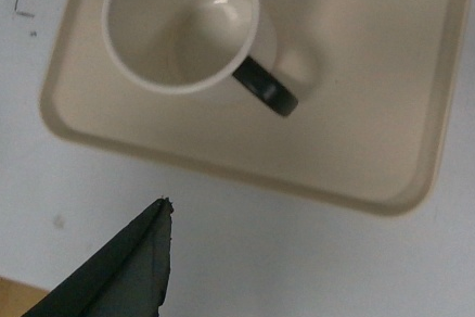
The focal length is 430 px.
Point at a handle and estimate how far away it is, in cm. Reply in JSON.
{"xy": [249, 72], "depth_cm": 25.1}
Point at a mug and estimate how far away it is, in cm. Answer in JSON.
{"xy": [184, 27], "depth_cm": 33.7}
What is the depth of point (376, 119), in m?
0.312
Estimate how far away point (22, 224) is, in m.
0.332
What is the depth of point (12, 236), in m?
0.332
